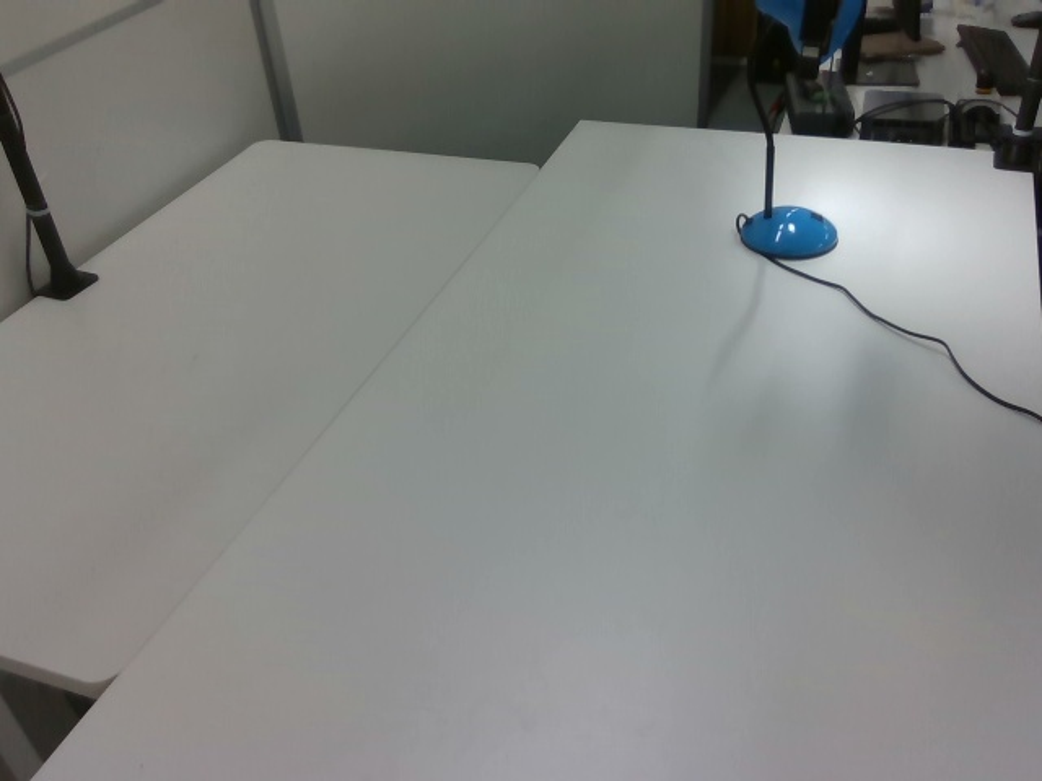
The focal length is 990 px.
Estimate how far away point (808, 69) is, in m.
1.060
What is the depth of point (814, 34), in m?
1.023
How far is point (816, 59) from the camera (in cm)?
104.9
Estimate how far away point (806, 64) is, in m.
1.056
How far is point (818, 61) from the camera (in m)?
1.056
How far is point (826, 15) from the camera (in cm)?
100.9
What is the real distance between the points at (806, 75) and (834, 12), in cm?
6.7
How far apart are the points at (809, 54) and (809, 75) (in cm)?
2.2
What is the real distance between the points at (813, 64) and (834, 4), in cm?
6.2
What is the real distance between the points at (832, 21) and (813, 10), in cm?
3.9
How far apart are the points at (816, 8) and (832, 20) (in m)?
0.036
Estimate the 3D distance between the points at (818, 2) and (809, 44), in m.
0.046
